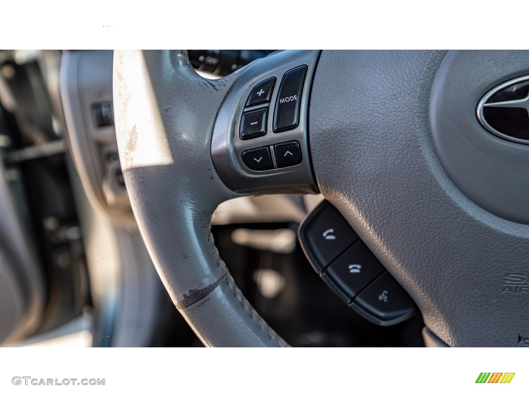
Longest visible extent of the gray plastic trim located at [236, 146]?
The physical length of the gray plastic trim located at [236, 146] comes to roughly 0.073 m.
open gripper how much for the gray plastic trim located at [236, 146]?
Edge to edge, the gray plastic trim located at [236, 146] spans 0.047 m.
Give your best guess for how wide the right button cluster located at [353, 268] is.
In reality, the right button cluster located at [353, 268] is 0.029 m wide.
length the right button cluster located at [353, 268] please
The longest side of the right button cluster located at [353, 268] is approximately 0.076 m.
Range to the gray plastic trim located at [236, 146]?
The distance from the camera to the gray plastic trim located at [236, 146] is 0.357 m.
